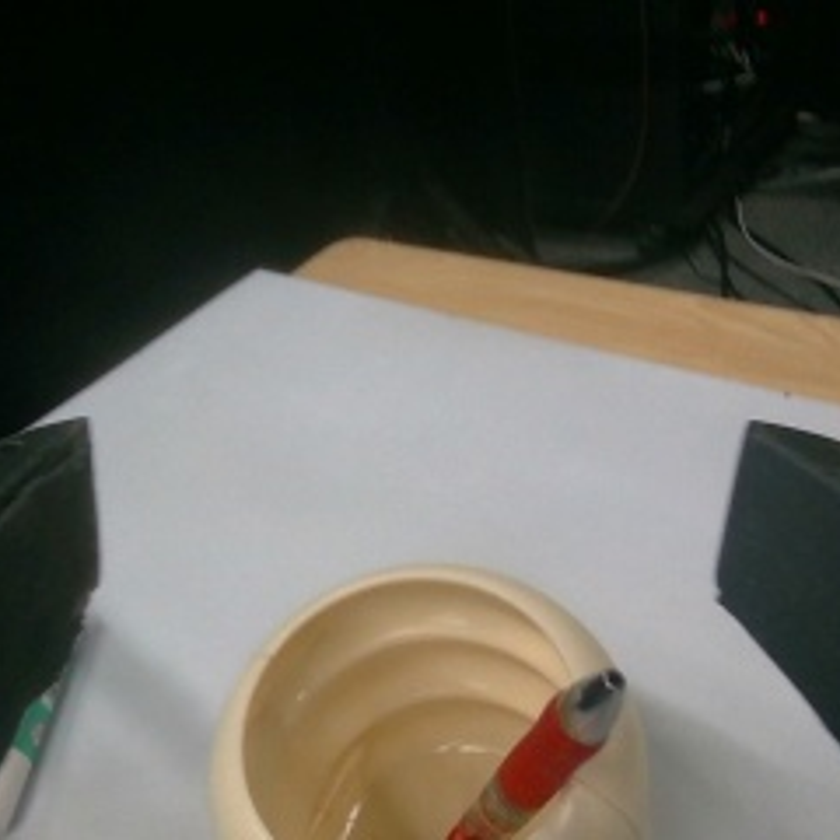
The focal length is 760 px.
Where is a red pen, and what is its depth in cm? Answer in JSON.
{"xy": [565, 736], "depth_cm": 13.3}
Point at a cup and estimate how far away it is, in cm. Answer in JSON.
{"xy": [407, 673], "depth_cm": 23.0}
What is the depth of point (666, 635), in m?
0.279
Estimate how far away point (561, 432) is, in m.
0.379
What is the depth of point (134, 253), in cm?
113.0
